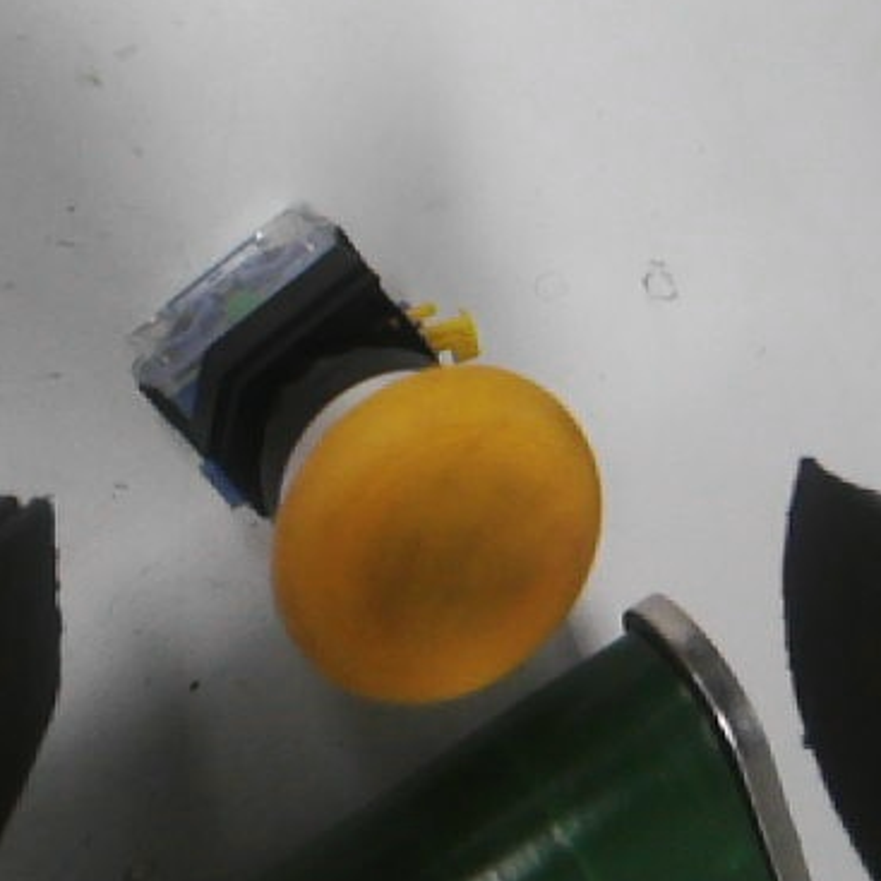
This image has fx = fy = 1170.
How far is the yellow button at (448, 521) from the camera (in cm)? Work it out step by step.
Physical size ~ 3.8 cm
Edges: (311, 659), (562, 408)
Size in pixels = sqrt((562 - 311)**2 + (659 - 408)**2) = 355 px
Depth = focal length * physical size / size in pixels = 1170 * 3.8 / 355 = 12.5 cm
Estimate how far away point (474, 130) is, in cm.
19.7
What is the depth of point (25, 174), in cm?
17.0
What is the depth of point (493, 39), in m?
0.194
